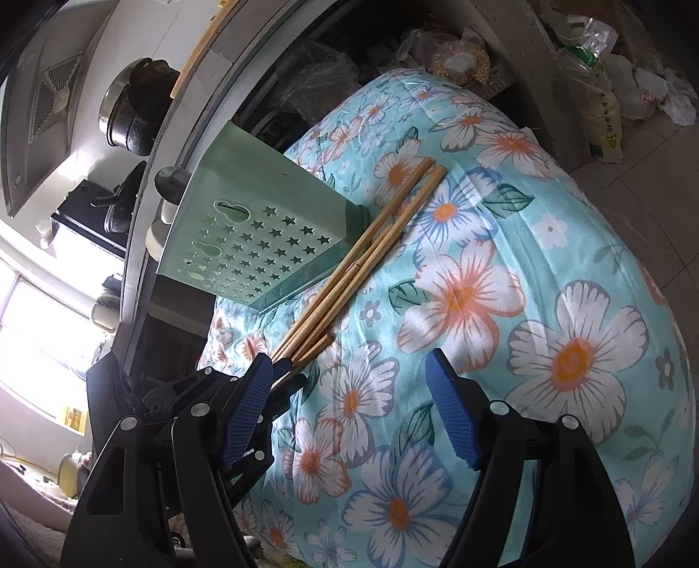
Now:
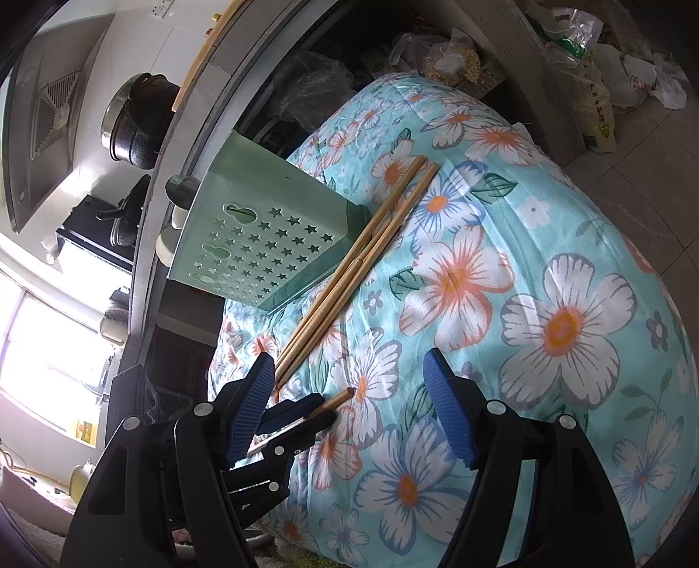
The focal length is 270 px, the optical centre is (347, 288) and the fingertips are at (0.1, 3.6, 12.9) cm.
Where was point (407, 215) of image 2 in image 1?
[411, 221]
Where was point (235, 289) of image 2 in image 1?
[225, 287]
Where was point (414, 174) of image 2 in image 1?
[420, 178]
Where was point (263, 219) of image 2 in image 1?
[256, 218]
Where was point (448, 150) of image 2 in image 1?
[458, 154]
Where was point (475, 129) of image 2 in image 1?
[488, 133]
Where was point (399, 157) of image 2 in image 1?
[404, 157]
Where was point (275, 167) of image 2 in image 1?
[271, 162]
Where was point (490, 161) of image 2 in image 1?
[504, 169]
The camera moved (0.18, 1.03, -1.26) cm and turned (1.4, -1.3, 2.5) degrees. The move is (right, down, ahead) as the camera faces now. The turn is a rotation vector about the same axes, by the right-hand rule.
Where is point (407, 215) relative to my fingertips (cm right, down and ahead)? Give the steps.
In image 1: (411, 221)
Lens distortion: small
With the camera's turn undone = (411, 221) rotated by (-1.4, 1.3, -2.5) degrees = (414, 225)
Shift in y = 225 - 215 = 10 px
Pixels from centre = 225 - 288 = -63 px
Depth = (focal length · move down - pixels from centre · move ahead) / shift = (270 · 1.03 - (-63) · (-1.26)) / 10 = (278.1 - 79.38) / 10 = 198.72 / 10 = 19.9 cm
Right of the camera ≈ 4.7 cm
Down from the camera ≈ -5.6 cm
From the fingertips = (right, down, depth) - fingertips = (4.7, -5.6, 19.9) - (0.1, 3.6, 12.9) = (4.6, -9.2, 7.0) cm
Is that point where the fingertips would close? no
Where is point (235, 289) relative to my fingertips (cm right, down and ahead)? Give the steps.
In image 1: (225, 287)
Lens distortion: small
With the camera's turn undone = (225, 287) rotated by (-1.4, 1.3, -2.5) degrees = (232, 299)
Shift in y = 299 - 289 = 10 px
Pixels from centre = 299 - 288 = 11 px
Depth = (focal length · move down - pixels from centre · move ahead) / shift = (270 · 1.03 - 11 · (-1.26)) / 10 = (278.1 - (-13.86)) / 10 = 291.96 / 10 = 29.2 cm
Right of the camera ≈ -12.9 cm
Down from the camera ≈ 0.1 cm
From the fingertips = (right, down, depth) - fingertips = (-12.9, 0.1, 29.2) - (0.1, 3.6, 12.9) = (-13.0, -3.5, 16.3) cm
Is that point where the fingertips would close? no
